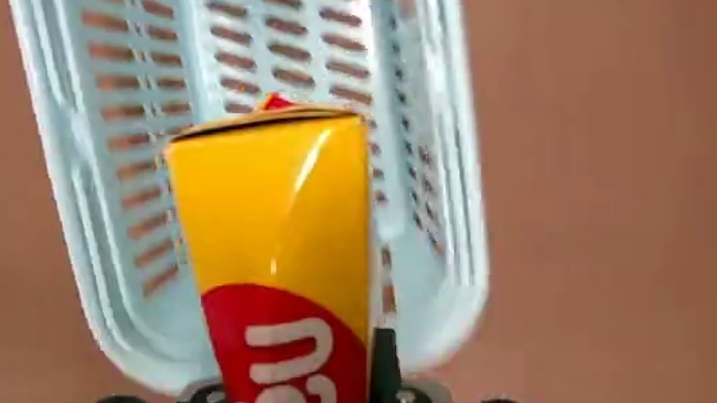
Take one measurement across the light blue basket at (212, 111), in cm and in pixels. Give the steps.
True size ≈ 23.4 cm
Endpoints: (41, 130), (468, 85)
Size in pixels = √((468 - 41)² + (130 - 85)²) = 429 px
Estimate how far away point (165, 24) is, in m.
0.42
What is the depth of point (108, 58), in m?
0.33
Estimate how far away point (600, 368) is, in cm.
48.4
